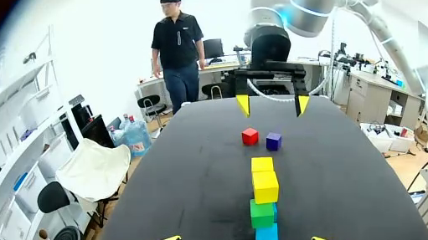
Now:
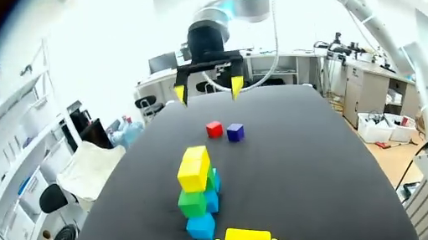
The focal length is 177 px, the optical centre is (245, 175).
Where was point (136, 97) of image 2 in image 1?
[137, 95]
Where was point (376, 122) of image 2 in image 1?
[377, 132]
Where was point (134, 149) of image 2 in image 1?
[156, 151]
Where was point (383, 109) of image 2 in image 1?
[383, 120]
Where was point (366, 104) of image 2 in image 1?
[368, 114]
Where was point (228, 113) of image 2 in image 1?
[256, 120]
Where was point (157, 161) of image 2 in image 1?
[190, 166]
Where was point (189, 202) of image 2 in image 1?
[263, 214]
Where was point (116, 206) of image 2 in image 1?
[146, 214]
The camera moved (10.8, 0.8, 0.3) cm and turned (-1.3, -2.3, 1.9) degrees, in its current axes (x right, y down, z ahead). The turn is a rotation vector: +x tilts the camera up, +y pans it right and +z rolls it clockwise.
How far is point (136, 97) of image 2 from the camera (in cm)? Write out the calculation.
Match in image 1: (137, 95)
Lens distortion: too large to triangulate
Estimated depth ≈ 235.0 cm
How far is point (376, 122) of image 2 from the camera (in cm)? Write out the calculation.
Match in image 1: (377, 132)
Lens distortion: too large to triangulate
Estimated depth ≈ 146.8 cm
